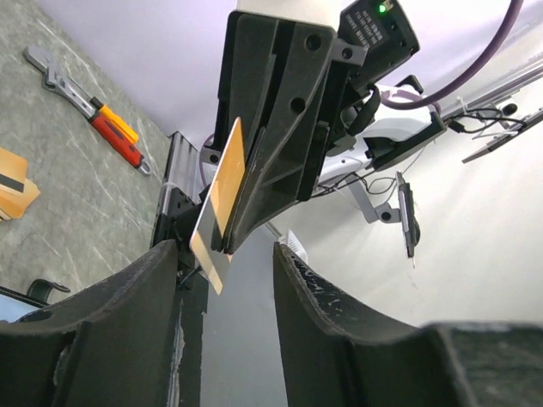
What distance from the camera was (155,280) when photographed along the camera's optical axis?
12.8 centimetres

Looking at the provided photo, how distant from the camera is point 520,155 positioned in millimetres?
1170

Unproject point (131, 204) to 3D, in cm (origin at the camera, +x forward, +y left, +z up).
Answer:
(55.4, 21.5, -0.2)

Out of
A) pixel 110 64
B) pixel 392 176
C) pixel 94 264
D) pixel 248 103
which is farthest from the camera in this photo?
pixel 392 176

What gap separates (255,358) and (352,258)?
873mm

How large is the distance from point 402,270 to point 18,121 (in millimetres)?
1476

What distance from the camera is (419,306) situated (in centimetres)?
181.3

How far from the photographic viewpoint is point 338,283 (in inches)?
62.43

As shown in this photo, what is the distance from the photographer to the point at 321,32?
18.9 centimetres

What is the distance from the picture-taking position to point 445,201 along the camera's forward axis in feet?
4.225

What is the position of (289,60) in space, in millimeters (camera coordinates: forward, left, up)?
(191, -9, 73)

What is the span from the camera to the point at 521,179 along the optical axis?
125.3 cm

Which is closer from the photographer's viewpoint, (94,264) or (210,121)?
(94,264)

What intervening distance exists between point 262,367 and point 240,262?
0.218 metres

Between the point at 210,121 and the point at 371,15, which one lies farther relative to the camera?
the point at 210,121

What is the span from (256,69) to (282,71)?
0.047ft

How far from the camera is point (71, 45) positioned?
61.2cm

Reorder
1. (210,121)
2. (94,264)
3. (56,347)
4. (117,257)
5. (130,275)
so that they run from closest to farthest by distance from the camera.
(56,347) < (130,275) < (94,264) < (117,257) < (210,121)

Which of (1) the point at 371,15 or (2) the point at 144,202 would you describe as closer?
(1) the point at 371,15

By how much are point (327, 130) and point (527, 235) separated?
1.580 meters

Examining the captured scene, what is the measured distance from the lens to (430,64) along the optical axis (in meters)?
0.799

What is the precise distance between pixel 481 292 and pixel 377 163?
59.77 inches

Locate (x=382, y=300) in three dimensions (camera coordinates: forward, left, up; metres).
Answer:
(1.743, -0.504, -0.447)
